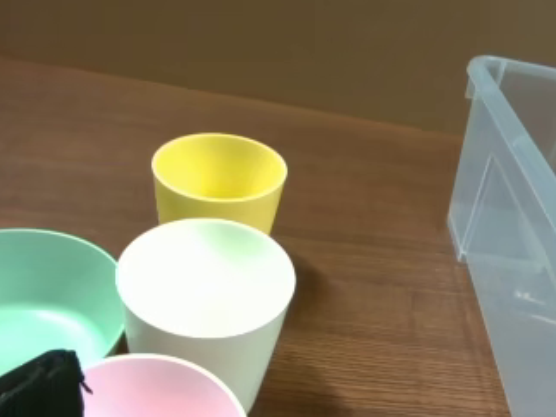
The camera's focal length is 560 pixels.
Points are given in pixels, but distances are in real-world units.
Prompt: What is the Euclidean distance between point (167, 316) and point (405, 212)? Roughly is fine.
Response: Approximately 24 centimetres.

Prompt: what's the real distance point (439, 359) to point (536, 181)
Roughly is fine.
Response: approx 13 centimetres

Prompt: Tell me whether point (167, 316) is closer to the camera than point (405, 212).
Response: Yep

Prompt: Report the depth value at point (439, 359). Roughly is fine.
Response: About 33 centimetres from the camera.

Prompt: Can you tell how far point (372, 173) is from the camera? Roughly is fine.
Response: Roughly 52 centimetres from the viewpoint.

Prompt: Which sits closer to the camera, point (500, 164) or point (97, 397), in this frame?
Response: It's point (97, 397).

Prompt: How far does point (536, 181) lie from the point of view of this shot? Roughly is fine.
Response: 26 centimetres, roughly.

